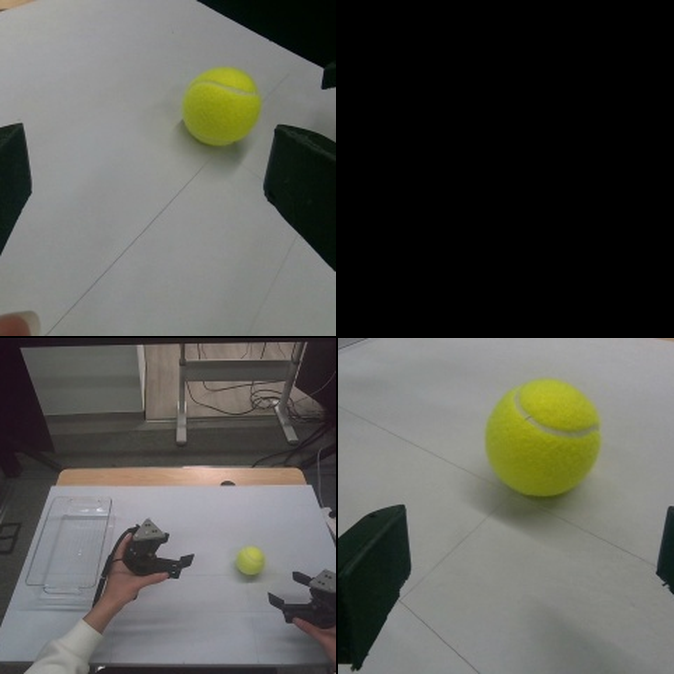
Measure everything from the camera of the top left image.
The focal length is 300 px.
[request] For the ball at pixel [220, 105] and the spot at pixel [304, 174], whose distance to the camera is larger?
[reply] the ball at pixel [220, 105]
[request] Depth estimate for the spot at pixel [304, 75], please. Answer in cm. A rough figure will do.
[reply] 42 cm
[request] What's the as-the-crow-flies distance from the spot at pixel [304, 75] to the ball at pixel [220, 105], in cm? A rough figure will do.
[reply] 23 cm
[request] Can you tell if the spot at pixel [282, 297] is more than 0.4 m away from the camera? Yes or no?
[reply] no
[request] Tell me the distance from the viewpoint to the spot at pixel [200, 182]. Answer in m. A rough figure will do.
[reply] 0.26 m
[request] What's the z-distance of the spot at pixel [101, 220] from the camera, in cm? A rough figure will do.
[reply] 22 cm
